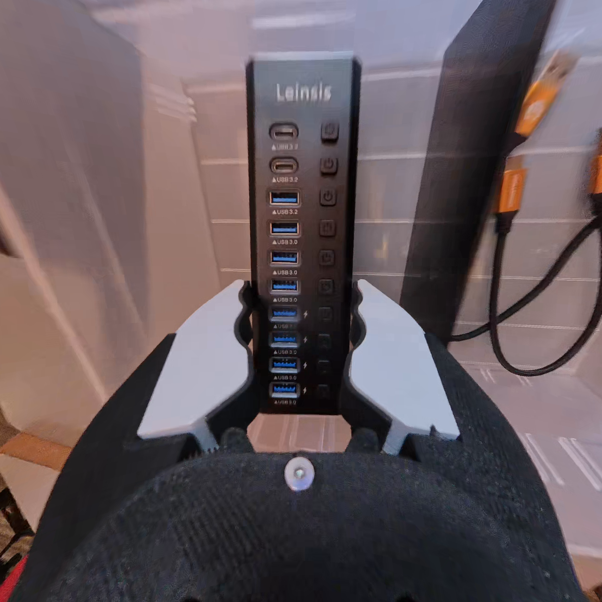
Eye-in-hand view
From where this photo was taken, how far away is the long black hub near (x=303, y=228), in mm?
The depth is 118 millimeters.
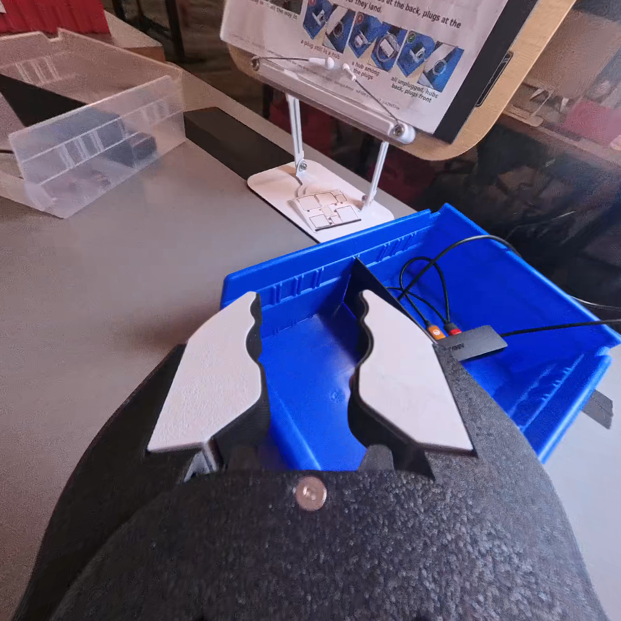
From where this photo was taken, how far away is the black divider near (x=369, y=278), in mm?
The depth is 265 millimeters.
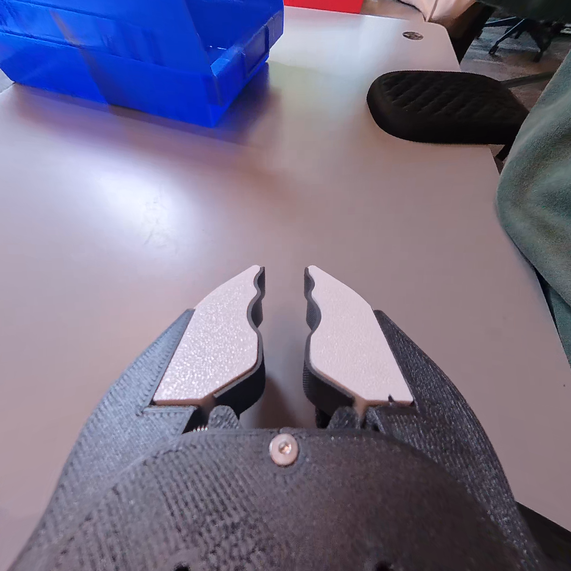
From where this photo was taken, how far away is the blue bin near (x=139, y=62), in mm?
The depth is 221 millimeters.
